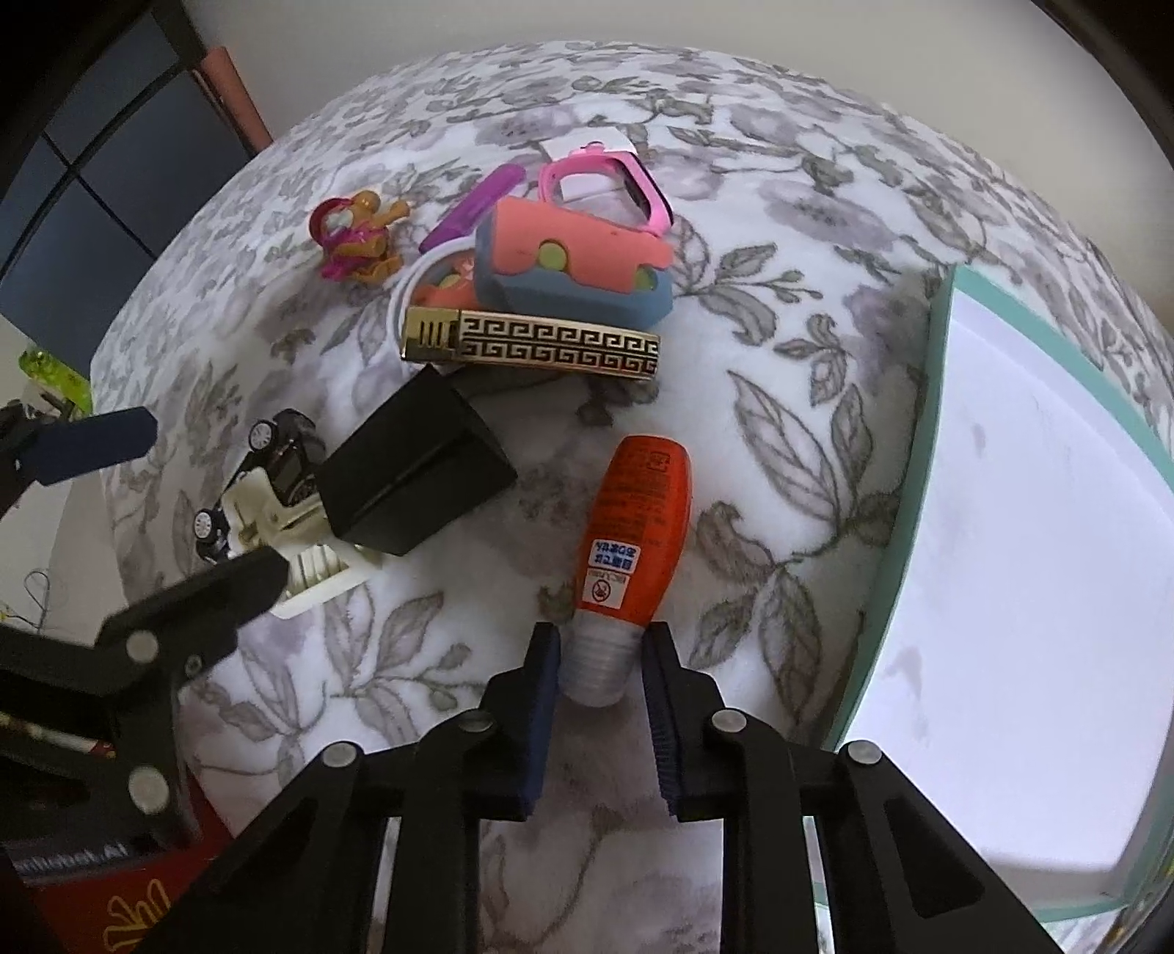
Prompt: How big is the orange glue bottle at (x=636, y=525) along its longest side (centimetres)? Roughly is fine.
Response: 8 centimetres

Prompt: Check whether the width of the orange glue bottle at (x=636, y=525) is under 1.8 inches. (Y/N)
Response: Y

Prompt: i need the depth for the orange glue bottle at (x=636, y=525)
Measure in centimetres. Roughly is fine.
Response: 11 centimetres

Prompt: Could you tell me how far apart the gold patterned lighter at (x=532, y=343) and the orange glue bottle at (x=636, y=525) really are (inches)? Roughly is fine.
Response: 2 inches

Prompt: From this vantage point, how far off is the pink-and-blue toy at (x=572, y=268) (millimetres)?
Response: 125 millimetres

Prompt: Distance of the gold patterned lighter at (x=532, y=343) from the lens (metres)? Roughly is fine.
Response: 0.12 metres

